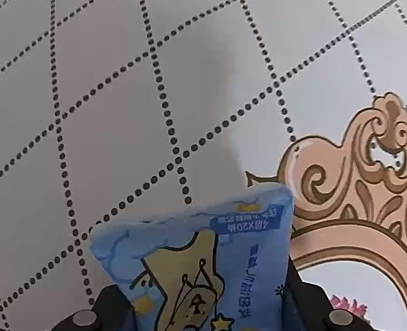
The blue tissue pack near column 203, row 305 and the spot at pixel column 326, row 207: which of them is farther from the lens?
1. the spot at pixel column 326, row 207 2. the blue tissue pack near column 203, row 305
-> 1
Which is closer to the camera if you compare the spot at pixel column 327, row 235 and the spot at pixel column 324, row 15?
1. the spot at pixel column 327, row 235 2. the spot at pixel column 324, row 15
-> 1
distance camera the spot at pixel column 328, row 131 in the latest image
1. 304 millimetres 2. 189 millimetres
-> 2
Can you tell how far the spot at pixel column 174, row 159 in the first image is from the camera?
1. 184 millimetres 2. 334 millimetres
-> 1
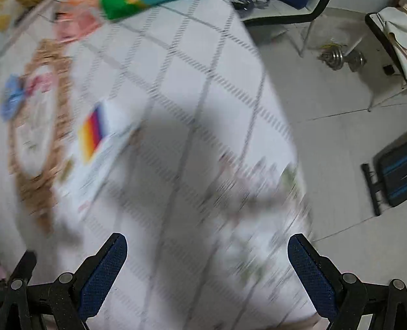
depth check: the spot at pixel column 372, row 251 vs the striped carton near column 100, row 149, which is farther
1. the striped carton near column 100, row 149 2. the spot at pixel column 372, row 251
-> 2
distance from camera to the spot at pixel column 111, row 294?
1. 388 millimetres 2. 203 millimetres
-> 2
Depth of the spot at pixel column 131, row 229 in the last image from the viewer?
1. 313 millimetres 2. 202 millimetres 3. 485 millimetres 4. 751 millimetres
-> 2
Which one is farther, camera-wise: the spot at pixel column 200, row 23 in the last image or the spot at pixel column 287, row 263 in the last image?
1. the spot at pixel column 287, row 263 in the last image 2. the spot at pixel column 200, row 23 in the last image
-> 2
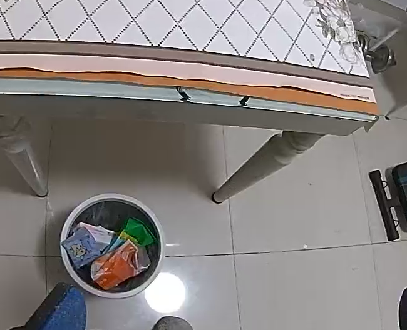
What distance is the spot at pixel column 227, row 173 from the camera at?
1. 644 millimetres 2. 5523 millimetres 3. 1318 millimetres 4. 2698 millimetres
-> 3
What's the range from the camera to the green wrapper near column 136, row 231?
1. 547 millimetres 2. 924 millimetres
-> 2
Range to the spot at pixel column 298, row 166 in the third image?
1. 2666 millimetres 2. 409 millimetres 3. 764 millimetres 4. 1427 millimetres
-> 4
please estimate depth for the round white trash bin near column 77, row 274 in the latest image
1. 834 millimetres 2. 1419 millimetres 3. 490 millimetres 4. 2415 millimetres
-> 1
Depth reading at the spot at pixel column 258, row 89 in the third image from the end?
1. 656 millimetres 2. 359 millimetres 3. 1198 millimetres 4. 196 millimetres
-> 4
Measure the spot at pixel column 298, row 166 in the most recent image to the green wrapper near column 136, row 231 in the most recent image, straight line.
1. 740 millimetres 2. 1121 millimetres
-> 1
